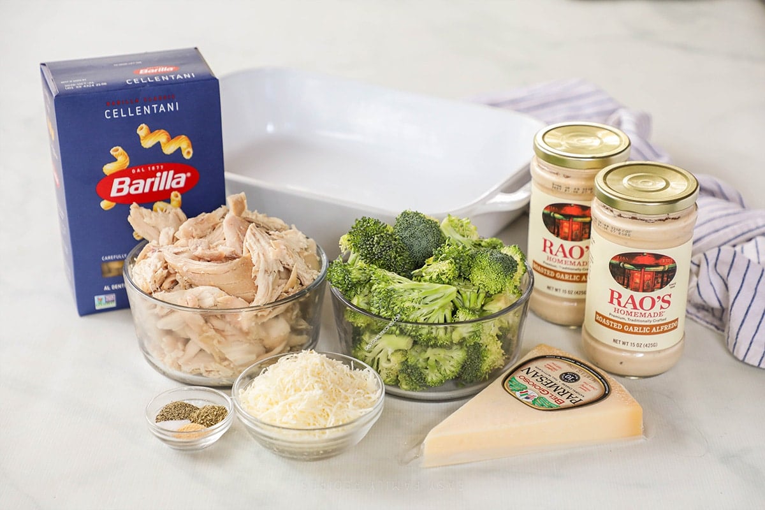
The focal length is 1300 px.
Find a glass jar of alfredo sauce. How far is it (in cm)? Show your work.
Pixel: (639, 267)
Edge pixels: (630, 375), (648, 161)
Size in the image = sqrt((648 - 630)^2 + (375 - 161)^2) = 215 px
True size: about 14.7 cm
Distance from the camera = focal length * true size / size in the image = 1300 * 14.7 / 215 = 88.9 cm
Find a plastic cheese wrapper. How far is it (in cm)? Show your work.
Pixel: (536, 413)
Edge pixels: (424, 439), (626, 391)
Size in the image = sqrt((626 - 424)^2 + (439 - 391)^2) = 208 px
True size: about 13.8 cm
Distance from the camera = focal length * true size / size in the image = 1300 * 13.8 / 208 = 86.2 cm
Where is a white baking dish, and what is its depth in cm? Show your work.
Pixel: (370, 153)
Edge pixels: (225, 134), (528, 173)
Size in the image = sqrt((528 - 225)^2 + (173 - 134)^2) = 305 px
True size: about 28.2 cm
Distance from the camera = focal length * true size / size in the image = 1300 * 28.2 / 305 = 120.2 cm
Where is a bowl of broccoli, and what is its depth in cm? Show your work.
Pixel: (429, 303)
Edge pixels: (333, 261), (519, 343)
Size in the image = sqrt((519 - 333)^2 + (343 - 261)^2) = 203 px
True size: about 13.9 cm
Distance from the camera = focal length * true size / size in the image = 1300 * 13.9 / 203 = 89.0 cm
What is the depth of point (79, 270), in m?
0.980
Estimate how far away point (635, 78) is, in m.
1.485
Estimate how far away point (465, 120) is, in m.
1.198
